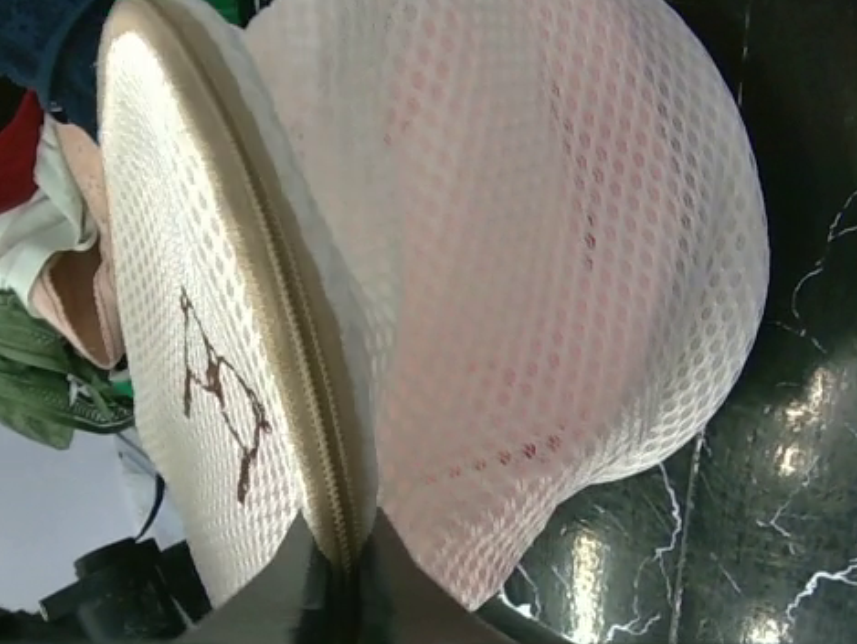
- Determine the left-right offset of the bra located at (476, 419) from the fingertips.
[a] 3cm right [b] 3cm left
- [a]
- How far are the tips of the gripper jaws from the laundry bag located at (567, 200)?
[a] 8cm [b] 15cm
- [a]
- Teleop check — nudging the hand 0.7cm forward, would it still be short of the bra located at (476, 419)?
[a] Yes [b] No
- [a]
